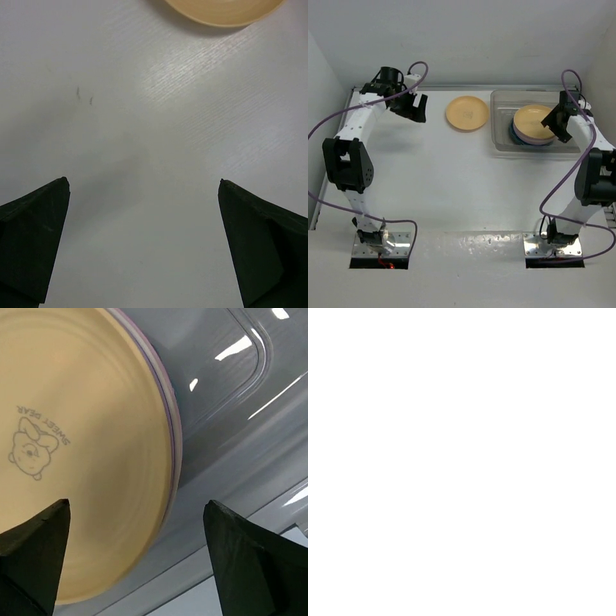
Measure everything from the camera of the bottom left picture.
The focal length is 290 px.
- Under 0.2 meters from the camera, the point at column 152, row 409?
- Yes.
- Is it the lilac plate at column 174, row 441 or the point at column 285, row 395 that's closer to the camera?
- The lilac plate at column 174, row 441, I think.
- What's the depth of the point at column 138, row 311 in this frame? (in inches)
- Looks like 8.7 inches.
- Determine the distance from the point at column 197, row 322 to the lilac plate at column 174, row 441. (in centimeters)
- Around 11.3 centimeters.
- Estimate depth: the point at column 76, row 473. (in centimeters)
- It's roughly 18.9 centimeters from the lens.
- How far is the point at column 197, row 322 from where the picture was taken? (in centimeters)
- Roughly 21.6 centimeters.
